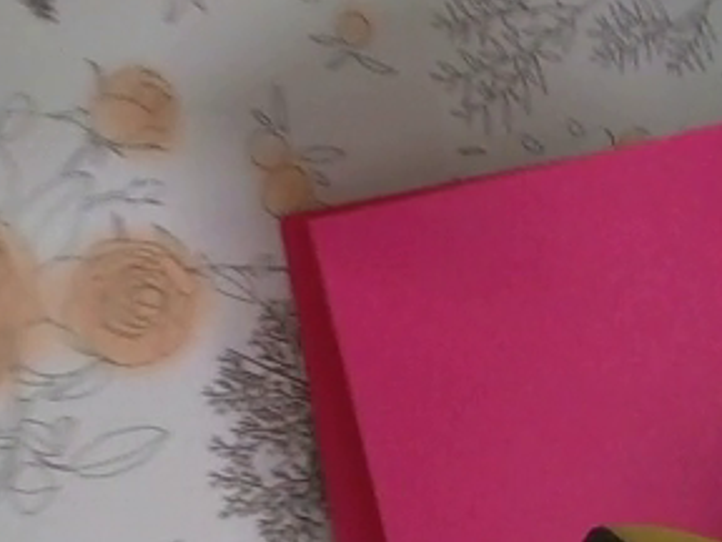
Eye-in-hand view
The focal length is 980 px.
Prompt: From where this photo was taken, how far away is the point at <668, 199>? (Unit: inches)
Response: It's 7.6 inches away.

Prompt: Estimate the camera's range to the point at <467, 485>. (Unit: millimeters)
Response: Looks like 183 millimeters.

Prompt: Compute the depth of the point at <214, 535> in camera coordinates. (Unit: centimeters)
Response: Maybe 20.8 centimeters.

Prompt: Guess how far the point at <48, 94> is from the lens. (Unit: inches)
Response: It's about 7.5 inches away.

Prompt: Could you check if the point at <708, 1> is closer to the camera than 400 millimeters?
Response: yes

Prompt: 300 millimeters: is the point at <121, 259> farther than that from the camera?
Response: no

